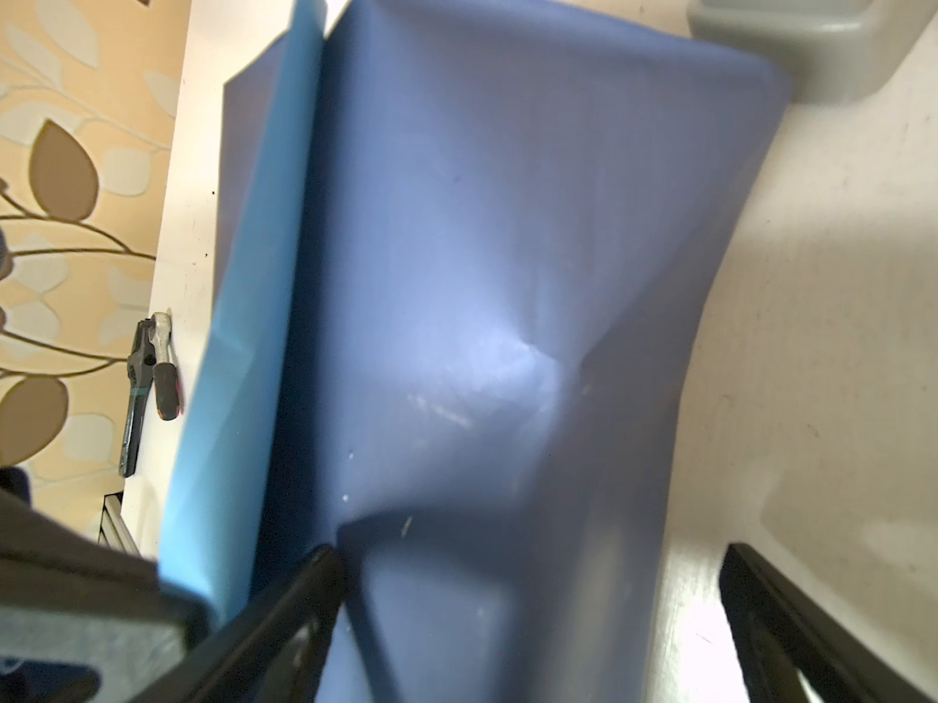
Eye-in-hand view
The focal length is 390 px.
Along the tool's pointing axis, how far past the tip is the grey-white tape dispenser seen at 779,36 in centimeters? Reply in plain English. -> Along the gripper's pointing direction, the grey-white tape dispenser seen at 779,36 lies ahead of the fingertips by 5.1 centimetres.
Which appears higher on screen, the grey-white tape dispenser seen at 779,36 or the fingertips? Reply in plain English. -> The grey-white tape dispenser seen at 779,36 is higher in the image.
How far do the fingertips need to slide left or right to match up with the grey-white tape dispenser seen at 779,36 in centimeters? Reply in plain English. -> In the left-right direction, the grey-white tape dispenser seen at 779,36 is displaced from the claw by 5.8 centimetres to the right.
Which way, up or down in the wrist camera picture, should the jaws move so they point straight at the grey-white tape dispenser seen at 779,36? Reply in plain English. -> Per the wrist feed, pointing the jaws at the grey-white tape dispenser seen at 779,36 needs a move up.
